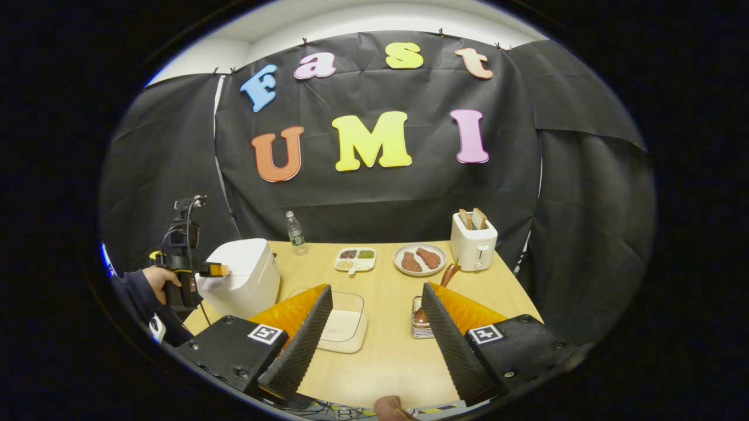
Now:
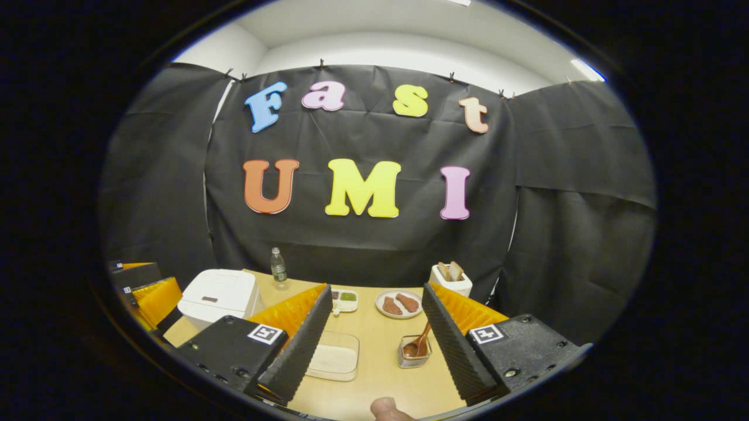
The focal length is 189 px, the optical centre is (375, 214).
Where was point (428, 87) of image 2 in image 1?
[418, 42]
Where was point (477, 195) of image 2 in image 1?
[495, 138]
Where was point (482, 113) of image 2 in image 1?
[483, 61]
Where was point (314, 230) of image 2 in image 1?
[328, 189]
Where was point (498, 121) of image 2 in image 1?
[501, 68]
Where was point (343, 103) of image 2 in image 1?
[335, 68]
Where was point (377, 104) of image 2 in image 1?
[370, 63]
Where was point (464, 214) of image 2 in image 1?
[484, 157]
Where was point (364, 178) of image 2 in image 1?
[370, 130]
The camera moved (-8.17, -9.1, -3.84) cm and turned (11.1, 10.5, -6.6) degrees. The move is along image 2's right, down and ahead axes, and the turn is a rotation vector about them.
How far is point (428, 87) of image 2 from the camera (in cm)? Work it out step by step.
Match in image 1: (418, 42)
Lens distortion: too large to triangulate
Depth ≈ 88.6 cm
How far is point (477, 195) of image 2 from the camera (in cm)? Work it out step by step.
Match in image 1: (495, 138)
Lens distortion: too large to triangulate
Depth ≈ 94.8 cm
